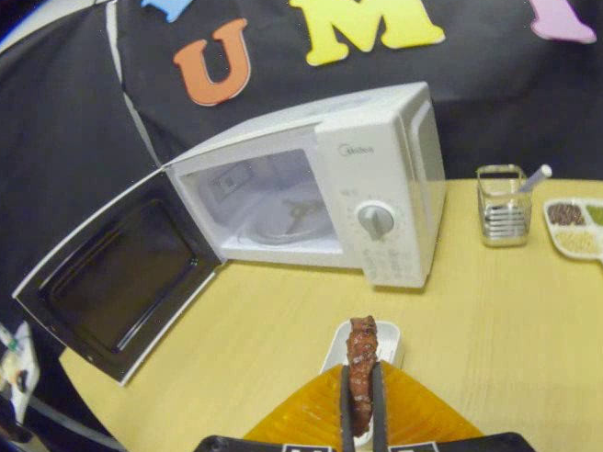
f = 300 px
How far is the bench at (549,344) from me, looking through this camera?
20.6 centimetres.

Tell me: the small white dish at (389,342) or the point at (141,328), which is nearer the camera?
The small white dish at (389,342).

Work out which of the point at (286,89) and the microwave oven at (383,179) is closer to the camera.
The microwave oven at (383,179).

What depth would a depth sensor at the camera report for the point at (307,294)?
43.9 centimetres.

camera distance: the point at (556,174) less than the point at (529,324)?
Nope.

Please give distance of the bench at (549,344) from the small white dish at (389,342).
18.6 centimetres.

Depth to the point at (553,357), please.
19.0 centimetres.

